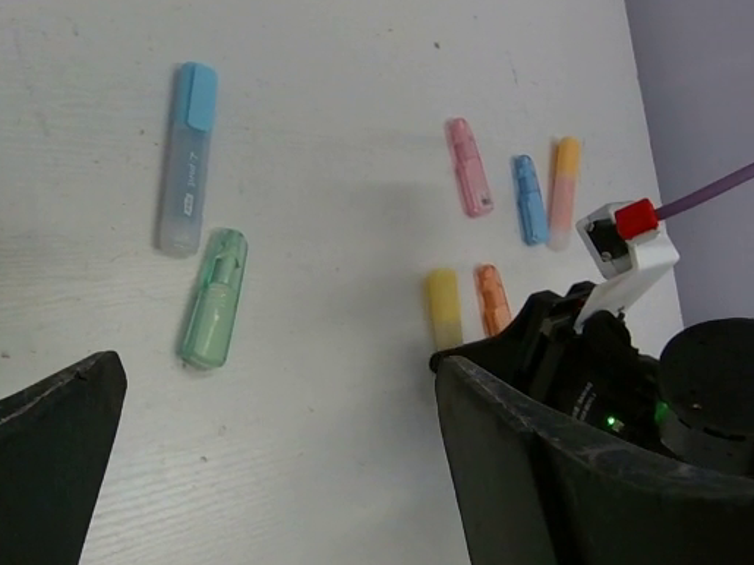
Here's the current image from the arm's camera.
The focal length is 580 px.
Input: I need the length of the blue-capped marker @ (196, 91).
(1) 8.4 in (2) 4.6 in
Output: 2
Input: In the real world, how wide is the blue-capped marker @ (196, 91)?
(1) 3.0 in (2) 1.6 in (3) 0.9 in
Output: 3
